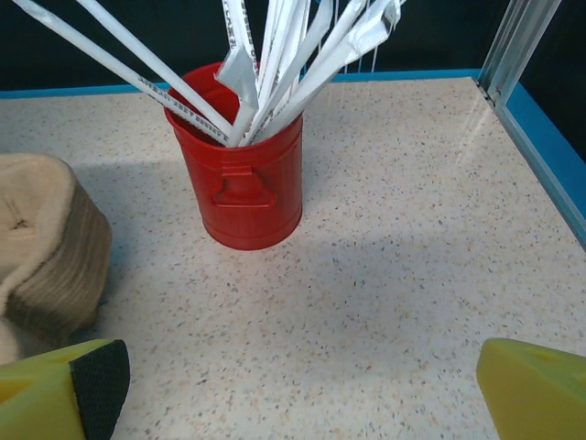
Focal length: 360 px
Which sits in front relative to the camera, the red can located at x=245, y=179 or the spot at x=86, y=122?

The red can located at x=245, y=179.

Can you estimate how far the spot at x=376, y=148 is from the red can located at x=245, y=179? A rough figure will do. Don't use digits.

Twenty centimetres.

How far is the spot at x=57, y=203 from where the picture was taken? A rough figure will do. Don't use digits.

Twenty-one centimetres.

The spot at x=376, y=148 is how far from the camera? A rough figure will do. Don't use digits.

Thirty-eight centimetres.

